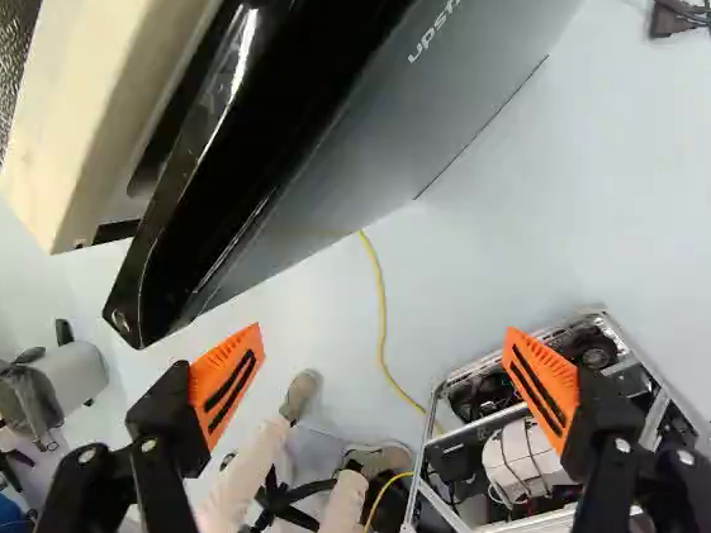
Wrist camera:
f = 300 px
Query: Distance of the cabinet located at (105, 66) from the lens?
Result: 131 mm
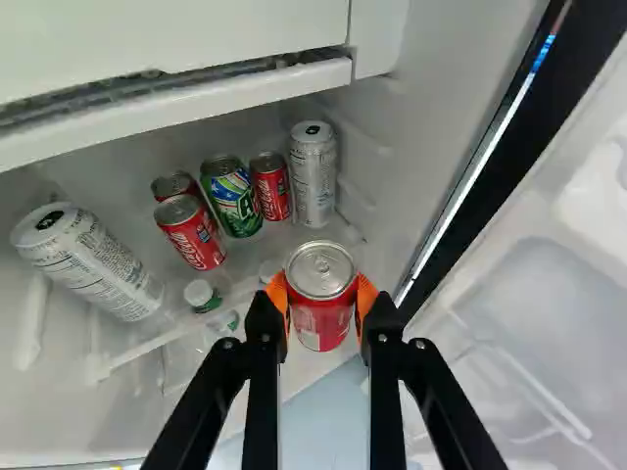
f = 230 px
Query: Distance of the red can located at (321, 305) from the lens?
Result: 156 mm
